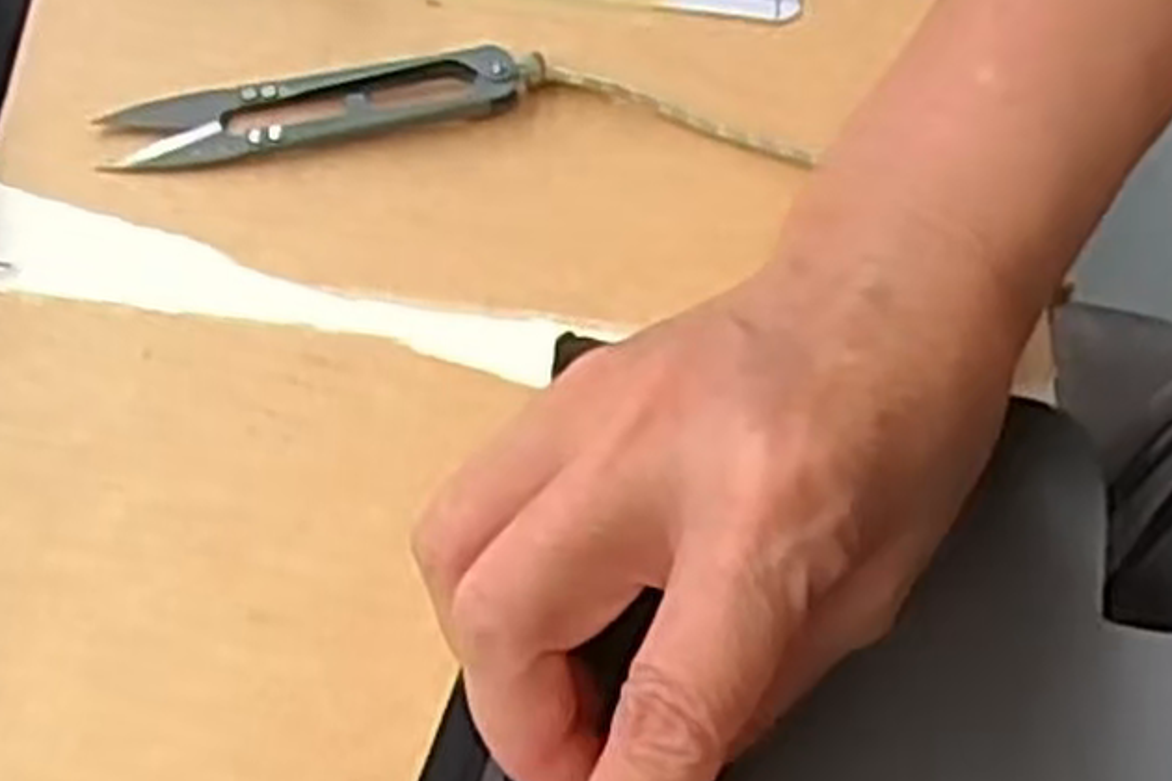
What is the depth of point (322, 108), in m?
0.348
